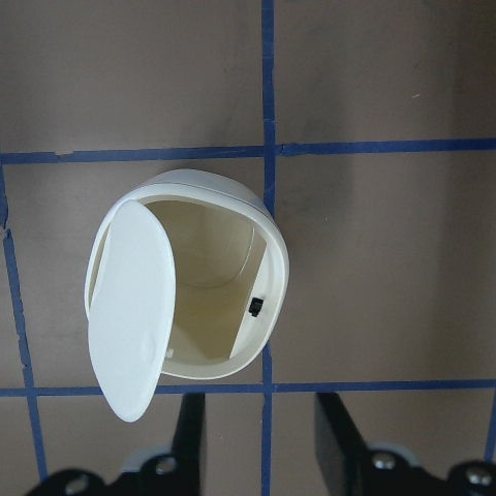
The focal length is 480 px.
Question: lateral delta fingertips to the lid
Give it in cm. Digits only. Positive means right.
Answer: -6.3

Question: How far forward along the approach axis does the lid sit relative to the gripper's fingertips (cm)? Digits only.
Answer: 10.2

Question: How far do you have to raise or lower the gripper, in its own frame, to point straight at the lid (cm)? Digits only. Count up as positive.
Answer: 1.4

